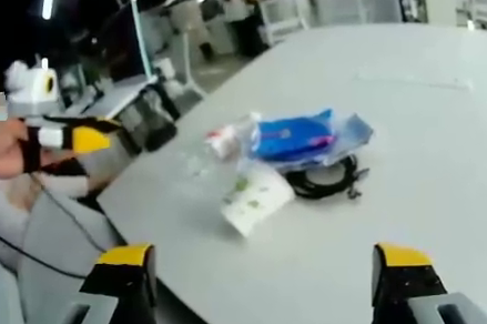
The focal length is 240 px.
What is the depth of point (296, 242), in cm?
26.0
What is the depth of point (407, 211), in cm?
23.3
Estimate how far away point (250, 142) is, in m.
0.415
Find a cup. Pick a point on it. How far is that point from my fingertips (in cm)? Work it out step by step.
Where the fingertips would meet: pixel (276, 238), depth ≈ 12.8 cm
Cup: pixel (254, 196), depth ≈ 27.3 cm
Ahead = object depth − fingertip depth = 27.3 − 12.8 = 14.5 cm
Right of the fingertips ≈ -1.4 cm
Down from the fingertips ≈ 0.9 cm
Total distance = √(ahead² + right² + down²) = √(14.5² + (-1.4)² + 0.9²) = 14.6 cm
